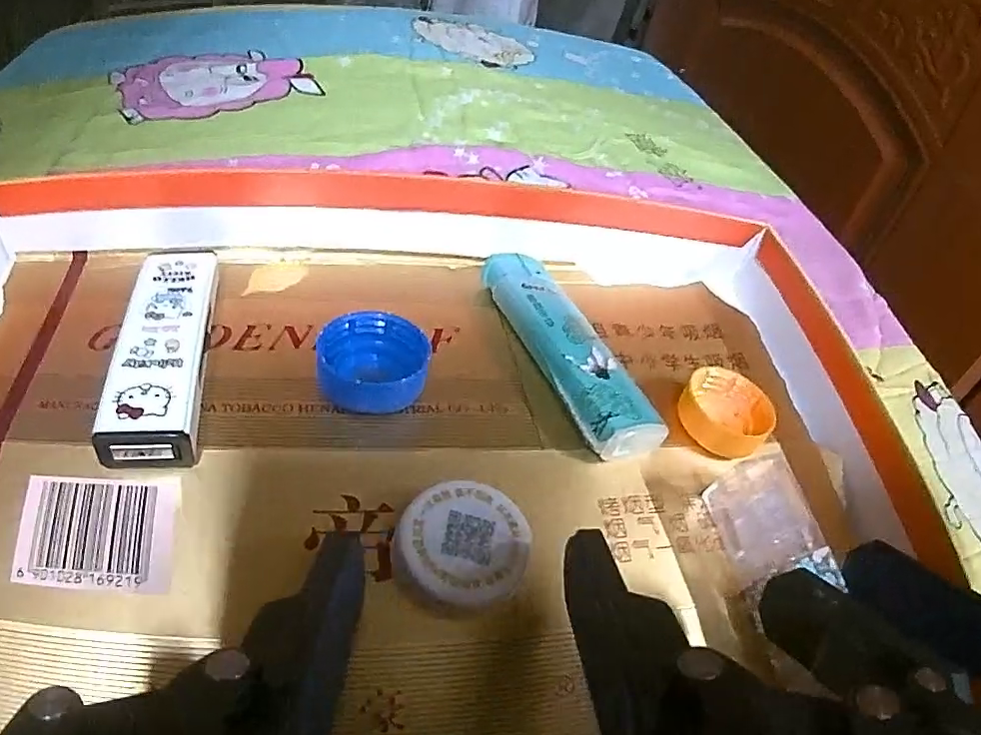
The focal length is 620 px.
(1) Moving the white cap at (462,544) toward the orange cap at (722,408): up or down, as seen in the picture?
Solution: Up.
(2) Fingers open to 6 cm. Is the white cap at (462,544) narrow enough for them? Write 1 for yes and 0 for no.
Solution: 1
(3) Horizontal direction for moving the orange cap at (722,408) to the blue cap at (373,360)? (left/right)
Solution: Left.
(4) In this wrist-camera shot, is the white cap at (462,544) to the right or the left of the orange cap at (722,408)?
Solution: Left.
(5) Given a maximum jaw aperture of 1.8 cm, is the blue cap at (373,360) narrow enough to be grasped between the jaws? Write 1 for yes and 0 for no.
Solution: 0
